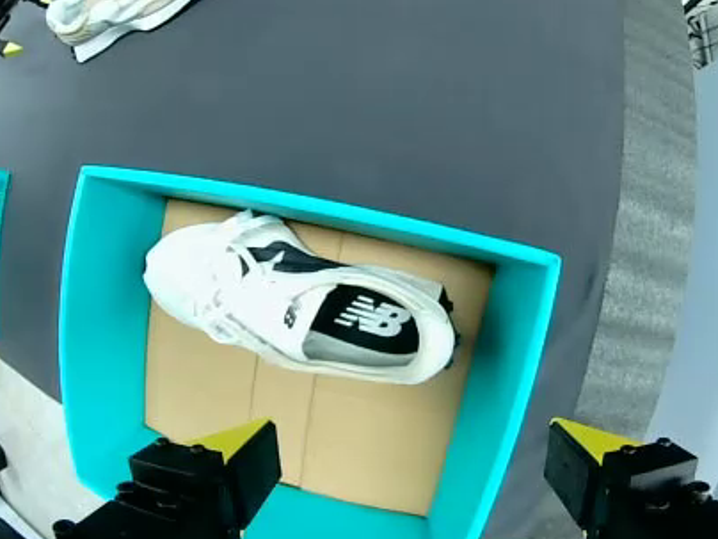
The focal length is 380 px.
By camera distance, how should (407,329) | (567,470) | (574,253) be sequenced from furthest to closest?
(574,253) > (407,329) > (567,470)

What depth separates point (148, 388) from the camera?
386 millimetres

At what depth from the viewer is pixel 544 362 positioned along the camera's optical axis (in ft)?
1.105

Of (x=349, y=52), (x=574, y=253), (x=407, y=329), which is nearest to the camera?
(x=407, y=329)

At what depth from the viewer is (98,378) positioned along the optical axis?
30.3cm

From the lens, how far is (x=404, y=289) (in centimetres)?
26.3

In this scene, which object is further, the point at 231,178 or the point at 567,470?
the point at 231,178

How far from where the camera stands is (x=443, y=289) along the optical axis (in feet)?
1.078

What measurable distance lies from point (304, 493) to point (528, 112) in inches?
18.55

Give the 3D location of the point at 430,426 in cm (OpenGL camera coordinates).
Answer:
(6.9, -15.7, -34.8)

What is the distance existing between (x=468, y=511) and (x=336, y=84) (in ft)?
1.342

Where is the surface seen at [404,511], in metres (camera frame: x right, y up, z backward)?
(0.041, -0.265, -0.350)

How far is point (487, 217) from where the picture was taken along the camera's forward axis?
0.342 meters

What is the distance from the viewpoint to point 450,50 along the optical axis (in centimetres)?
34.5

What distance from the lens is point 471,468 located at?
0.833ft

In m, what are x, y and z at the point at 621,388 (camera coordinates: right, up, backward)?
(0.288, -0.133, -0.328)

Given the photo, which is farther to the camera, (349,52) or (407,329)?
(349,52)

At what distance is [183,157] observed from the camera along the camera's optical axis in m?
0.381

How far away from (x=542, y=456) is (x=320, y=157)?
394mm

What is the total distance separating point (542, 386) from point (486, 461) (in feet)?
0.482

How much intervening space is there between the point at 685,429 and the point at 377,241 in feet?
2.344

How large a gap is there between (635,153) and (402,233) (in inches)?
12.12
